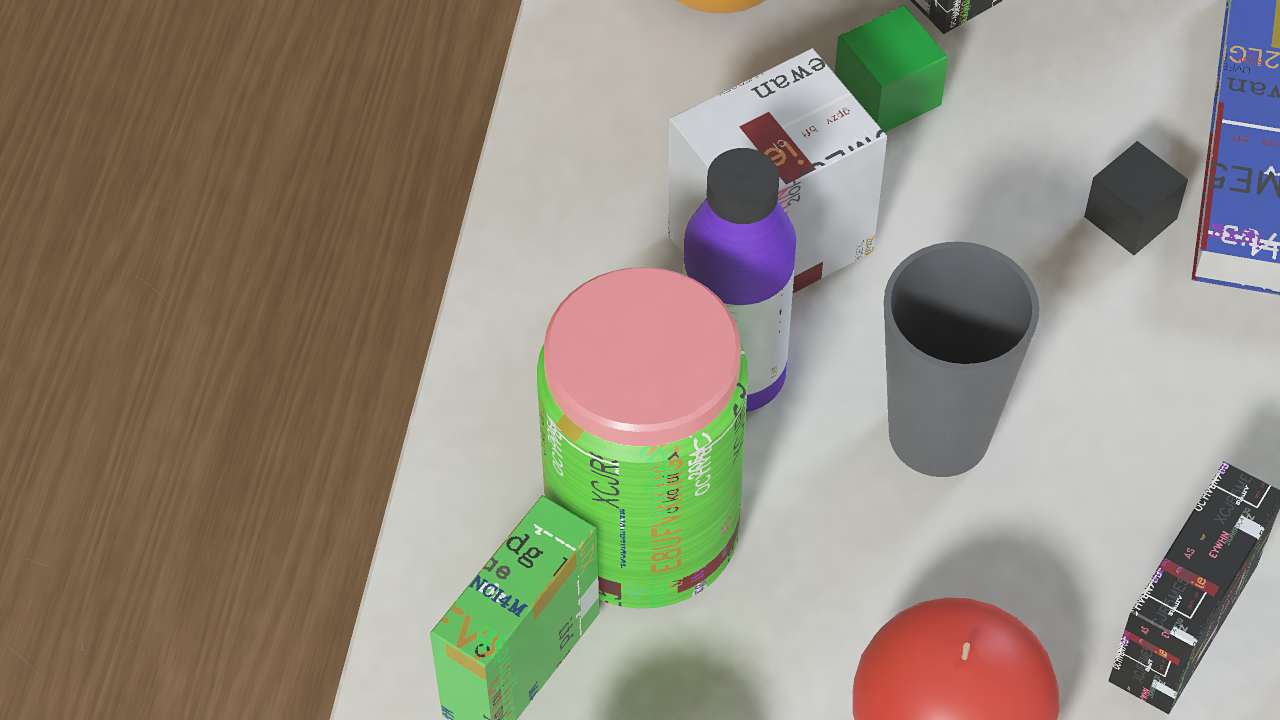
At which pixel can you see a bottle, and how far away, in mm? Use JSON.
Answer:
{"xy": [747, 261], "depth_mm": 1136}

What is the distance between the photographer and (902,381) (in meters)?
1.152

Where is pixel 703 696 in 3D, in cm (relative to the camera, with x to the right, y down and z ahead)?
(2.7, 14.4, 115.2)

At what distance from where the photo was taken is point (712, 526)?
44.54 inches

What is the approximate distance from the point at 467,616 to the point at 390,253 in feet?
3.668

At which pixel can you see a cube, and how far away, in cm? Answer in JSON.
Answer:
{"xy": [1135, 198], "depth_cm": 125.6}

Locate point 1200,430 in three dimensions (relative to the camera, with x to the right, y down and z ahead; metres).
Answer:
(0.254, 0.032, 1.223)

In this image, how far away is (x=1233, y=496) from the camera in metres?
1.129

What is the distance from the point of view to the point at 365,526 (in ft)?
6.697

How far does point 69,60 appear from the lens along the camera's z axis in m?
2.290

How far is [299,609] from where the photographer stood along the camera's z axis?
2.003 metres

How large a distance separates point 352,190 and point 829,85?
41.23 inches

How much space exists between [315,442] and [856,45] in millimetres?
887

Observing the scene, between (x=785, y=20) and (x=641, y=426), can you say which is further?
(x=785, y=20)

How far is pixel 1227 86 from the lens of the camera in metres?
1.300

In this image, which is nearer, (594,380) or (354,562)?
(594,380)

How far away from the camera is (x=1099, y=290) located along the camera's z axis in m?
1.266

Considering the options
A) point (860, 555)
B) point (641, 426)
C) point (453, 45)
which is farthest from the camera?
point (453, 45)

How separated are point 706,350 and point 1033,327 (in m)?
0.151
